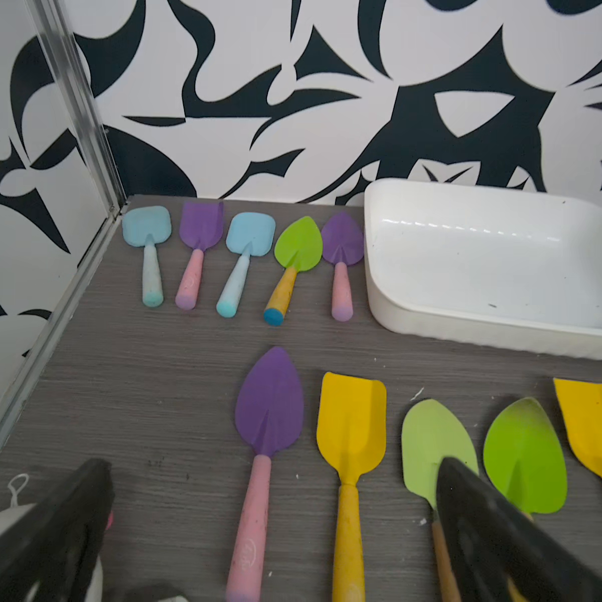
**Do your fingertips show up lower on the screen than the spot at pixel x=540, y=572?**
no

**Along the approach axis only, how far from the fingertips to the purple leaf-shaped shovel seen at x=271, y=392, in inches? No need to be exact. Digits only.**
8

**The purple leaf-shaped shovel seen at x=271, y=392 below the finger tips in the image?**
no

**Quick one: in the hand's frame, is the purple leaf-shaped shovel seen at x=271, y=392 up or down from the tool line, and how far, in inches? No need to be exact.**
7 down

